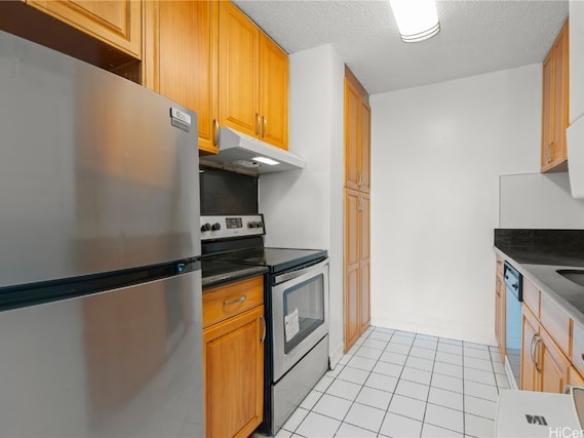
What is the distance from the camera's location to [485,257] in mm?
2525

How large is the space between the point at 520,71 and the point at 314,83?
1761mm

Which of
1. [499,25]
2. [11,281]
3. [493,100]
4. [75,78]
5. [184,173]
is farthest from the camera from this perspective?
[493,100]

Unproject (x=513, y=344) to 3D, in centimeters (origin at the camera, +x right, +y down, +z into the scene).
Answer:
(136, 77, 177)

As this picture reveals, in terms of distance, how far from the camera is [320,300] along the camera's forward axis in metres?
2.01

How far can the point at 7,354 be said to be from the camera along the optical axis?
0.56 m

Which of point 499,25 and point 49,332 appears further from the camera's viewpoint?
point 499,25

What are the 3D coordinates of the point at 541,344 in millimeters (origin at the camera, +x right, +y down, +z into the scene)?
(1039, 521, 1191)

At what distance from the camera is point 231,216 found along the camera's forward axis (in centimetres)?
203

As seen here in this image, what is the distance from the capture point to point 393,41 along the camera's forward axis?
6.78ft

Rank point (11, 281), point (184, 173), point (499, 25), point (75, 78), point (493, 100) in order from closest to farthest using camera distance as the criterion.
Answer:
point (11, 281), point (75, 78), point (184, 173), point (499, 25), point (493, 100)

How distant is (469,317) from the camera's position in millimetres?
2587

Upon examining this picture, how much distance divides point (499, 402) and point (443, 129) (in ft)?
8.63

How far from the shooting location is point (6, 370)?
0.56 meters

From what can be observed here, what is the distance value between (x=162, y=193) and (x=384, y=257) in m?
2.48

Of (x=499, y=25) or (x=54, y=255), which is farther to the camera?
(x=499, y=25)

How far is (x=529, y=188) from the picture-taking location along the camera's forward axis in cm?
236

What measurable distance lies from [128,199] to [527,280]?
1751mm

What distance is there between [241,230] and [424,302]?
1.88 m

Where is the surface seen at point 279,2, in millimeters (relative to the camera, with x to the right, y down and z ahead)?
(-67, -1250, 1724)

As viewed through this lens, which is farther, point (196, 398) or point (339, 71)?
point (339, 71)

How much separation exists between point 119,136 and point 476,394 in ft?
7.40

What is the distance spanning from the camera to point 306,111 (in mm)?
2197
